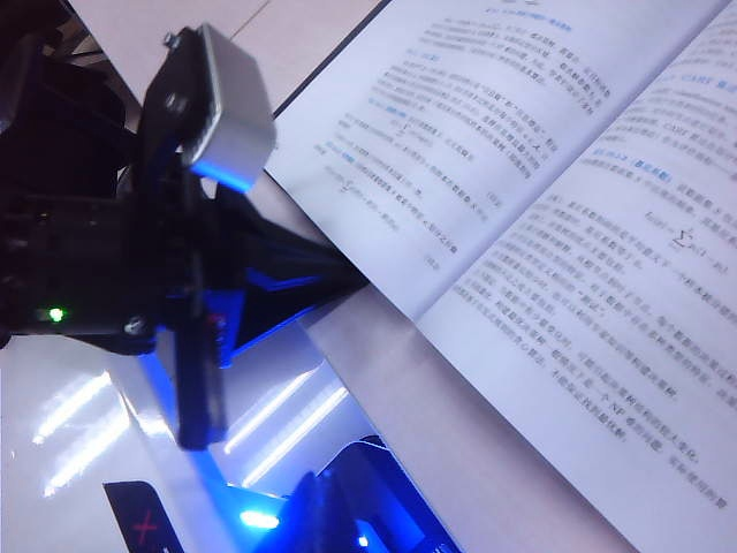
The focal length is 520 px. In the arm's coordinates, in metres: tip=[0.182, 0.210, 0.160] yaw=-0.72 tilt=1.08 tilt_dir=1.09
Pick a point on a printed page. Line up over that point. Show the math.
Printed page: at (592, 323)
Going straight down, the gripper lands at: (497, 519)
Gap right in the picture ~ 0.047 m
Gap up in the picture ~ 0.069 m
Picture right, in the arm's axes = (cos(yaw), sin(yaw)) = (cos(-0.72), sin(-0.72)) = (0.752, -0.659)
Picture up, in the arm's axes = (-sin(yaw), cos(yaw)) = (0.659, 0.752)
Move = gap right * picture right + gap up * picture up = 0.047 * (0.752, -0.659) + 0.069 * (0.659, 0.752) = (0.081, 0.021) m
Target = tip + move = (0.182, 0.210) + (0.081, 0.021) = (0.263, 0.231) m
Distance to move = sqrt(0.081**2 + 0.021**2) = 0.084 m
Lined up before moving (within 0.02 m)? 0.084 >= 0.02, so no
